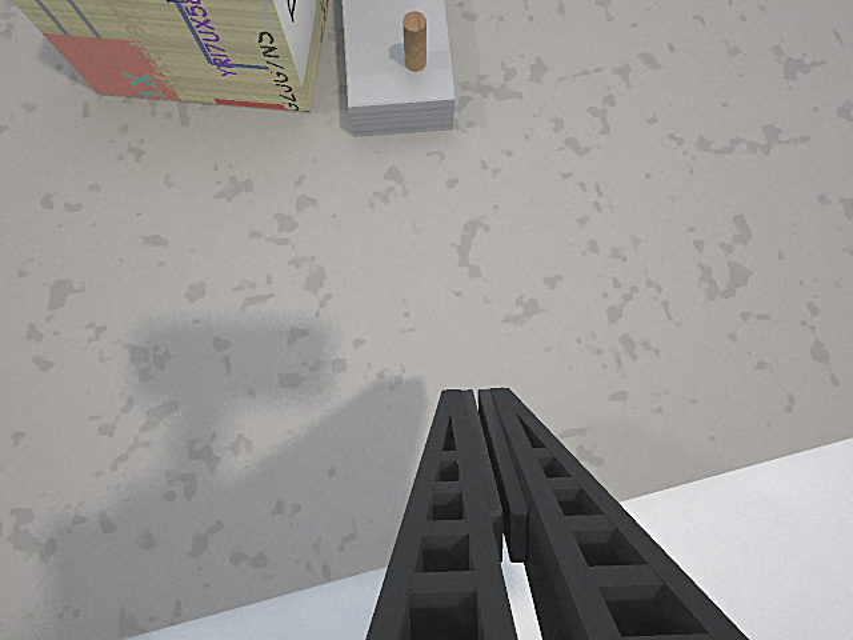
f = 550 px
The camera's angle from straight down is 13°.
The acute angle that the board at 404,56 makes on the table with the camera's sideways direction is 85°.
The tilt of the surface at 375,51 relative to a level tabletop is 0°.
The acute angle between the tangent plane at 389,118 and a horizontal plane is 90°.
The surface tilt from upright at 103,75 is 0°.
